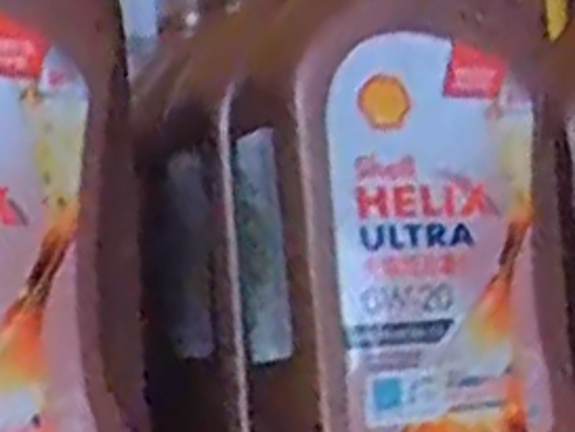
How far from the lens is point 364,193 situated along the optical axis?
409 millimetres

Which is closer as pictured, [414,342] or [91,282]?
[91,282]

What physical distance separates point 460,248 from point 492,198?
22mm

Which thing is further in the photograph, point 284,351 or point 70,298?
point 284,351

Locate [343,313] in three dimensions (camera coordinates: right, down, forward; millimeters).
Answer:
(18, 31, 400)

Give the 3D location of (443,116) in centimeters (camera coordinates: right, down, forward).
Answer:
(5.2, -3.4, 42.3)

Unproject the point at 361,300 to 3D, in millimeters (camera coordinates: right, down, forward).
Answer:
(24, 27, 402)

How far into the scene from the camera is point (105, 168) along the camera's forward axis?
1.221 ft

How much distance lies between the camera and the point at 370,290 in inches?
15.88

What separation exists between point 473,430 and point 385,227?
73 millimetres

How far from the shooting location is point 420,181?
1.370 ft

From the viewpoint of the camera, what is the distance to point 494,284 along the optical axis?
0.422 metres

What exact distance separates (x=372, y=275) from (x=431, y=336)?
29 millimetres

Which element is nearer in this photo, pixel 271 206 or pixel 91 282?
pixel 91 282

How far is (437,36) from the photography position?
16.74 inches

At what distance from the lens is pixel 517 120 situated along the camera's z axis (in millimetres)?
431

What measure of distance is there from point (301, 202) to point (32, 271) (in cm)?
9.4

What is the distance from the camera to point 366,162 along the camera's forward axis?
41.0 cm

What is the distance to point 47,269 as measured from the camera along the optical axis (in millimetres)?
353

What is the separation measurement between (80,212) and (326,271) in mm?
83

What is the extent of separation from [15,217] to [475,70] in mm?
164
